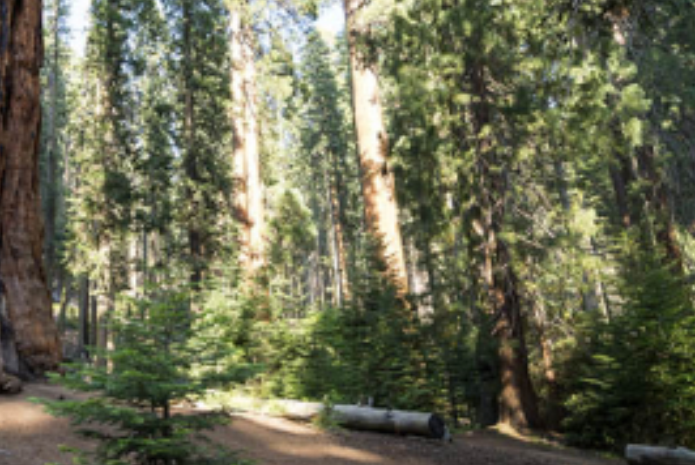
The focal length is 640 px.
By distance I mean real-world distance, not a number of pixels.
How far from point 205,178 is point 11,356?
12.4 metres

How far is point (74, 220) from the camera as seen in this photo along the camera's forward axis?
20.1 meters

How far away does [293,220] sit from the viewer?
29247mm

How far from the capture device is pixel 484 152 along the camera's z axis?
474 inches

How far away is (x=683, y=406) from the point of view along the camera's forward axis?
34.3 ft

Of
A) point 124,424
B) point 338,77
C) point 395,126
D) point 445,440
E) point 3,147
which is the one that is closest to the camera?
point 124,424

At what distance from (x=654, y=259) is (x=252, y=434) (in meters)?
8.23

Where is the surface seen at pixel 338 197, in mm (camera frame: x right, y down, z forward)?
(-833, -2119, 37998)

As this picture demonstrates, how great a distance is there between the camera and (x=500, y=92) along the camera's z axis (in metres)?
12.2

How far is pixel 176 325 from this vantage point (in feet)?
11.2

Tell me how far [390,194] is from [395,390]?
614 cm

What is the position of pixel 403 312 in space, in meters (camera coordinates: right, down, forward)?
(0.90, 1.47, 13.14)

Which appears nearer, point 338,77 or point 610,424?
point 610,424

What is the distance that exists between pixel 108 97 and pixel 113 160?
2.11 meters

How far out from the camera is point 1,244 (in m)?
7.13

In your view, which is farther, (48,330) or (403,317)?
(403,317)

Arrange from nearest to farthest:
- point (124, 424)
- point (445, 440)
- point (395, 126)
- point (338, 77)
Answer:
point (124, 424) → point (445, 440) → point (395, 126) → point (338, 77)

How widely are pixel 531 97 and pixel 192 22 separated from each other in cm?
1159

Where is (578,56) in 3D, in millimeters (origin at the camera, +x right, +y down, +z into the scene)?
(3160, -2604, 10311)

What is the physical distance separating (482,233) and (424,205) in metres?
1.27

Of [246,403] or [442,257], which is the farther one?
[442,257]

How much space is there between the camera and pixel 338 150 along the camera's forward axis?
37608 millimetres

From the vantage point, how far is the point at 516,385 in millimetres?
11823
